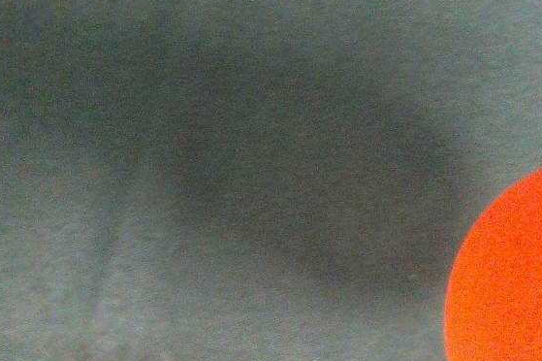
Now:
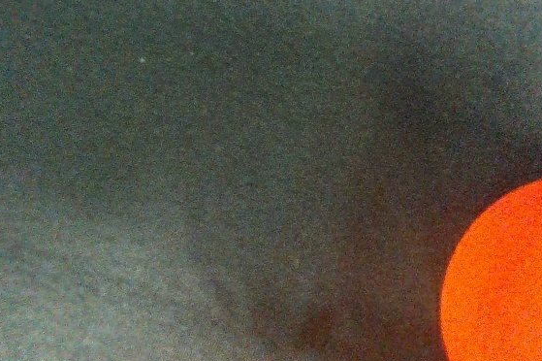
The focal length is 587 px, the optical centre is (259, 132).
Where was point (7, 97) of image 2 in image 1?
out of view
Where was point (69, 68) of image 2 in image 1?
out of view
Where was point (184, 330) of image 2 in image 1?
out of view
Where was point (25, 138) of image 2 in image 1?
out of view
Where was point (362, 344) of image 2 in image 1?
out of view
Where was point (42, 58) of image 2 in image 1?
out of view
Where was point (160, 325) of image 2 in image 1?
out of view
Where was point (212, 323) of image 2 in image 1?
out of view
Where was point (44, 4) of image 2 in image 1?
out of view
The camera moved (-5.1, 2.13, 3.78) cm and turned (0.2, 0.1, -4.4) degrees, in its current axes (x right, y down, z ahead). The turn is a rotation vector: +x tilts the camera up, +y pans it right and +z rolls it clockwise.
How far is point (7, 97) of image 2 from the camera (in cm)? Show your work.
Match in image 1: out of view, so can't triangulate
Depth by eye: about 13.3 cm
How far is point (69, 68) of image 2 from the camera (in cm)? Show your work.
Match in image 1: out of view, so can't triangulate
Depth by eye: about 13.3 cm
